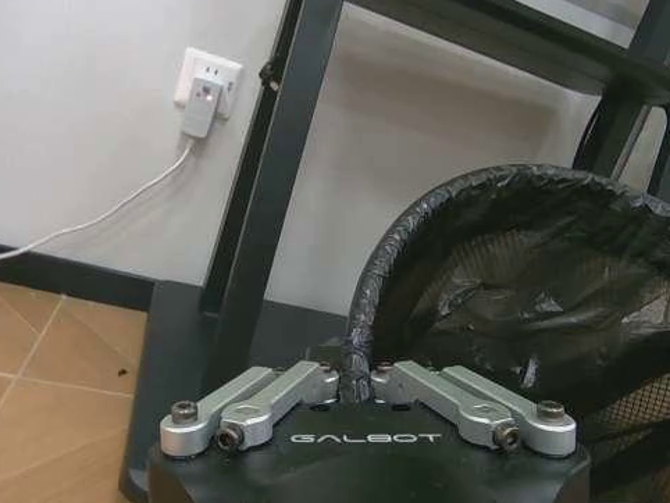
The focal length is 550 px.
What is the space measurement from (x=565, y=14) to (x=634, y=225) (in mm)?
772

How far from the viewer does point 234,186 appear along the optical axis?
747 mm

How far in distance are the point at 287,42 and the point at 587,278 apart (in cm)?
53.6

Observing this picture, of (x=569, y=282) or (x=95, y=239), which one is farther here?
(x=95, y=239)

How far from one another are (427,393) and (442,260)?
9.8cm

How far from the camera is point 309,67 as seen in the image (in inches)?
22.40

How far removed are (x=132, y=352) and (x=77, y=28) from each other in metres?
0.475

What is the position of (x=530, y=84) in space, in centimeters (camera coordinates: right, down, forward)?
(32.7, -28.1, 91.1)

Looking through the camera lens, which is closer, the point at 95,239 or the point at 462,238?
the point at 462,238

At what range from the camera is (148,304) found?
91.0cm

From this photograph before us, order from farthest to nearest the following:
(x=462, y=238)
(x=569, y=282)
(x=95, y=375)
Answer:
(x=95, y=375), (x=569, y=282), (x=462, y=238)

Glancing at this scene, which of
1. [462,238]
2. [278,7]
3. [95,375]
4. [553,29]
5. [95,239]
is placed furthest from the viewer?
[95,239]

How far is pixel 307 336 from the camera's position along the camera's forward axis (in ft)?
2.780

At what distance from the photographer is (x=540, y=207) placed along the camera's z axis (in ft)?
0.820

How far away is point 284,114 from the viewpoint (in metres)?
0.574

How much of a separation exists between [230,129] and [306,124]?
0.300m

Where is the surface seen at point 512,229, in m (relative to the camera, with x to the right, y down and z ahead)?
(0.082, -0.010, 0.254)

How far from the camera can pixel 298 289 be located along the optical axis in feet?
3.154

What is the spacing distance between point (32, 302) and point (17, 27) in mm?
405

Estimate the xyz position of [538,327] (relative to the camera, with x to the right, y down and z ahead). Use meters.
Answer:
(0.096, 0.036, 0.261)

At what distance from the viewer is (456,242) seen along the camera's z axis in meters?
0.242

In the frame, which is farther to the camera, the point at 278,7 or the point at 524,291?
the point at 278,7

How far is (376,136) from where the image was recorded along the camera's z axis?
0.893 metres
